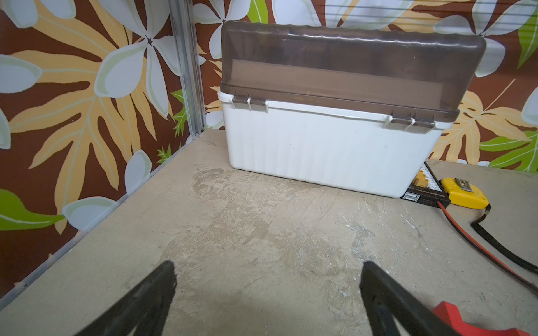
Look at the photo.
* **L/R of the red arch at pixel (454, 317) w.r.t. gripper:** right
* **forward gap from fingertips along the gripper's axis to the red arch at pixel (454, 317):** 1 inch
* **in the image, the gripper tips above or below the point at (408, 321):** above
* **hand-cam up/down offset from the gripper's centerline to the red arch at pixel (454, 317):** down by 4 inches
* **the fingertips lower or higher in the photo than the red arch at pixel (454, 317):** higher
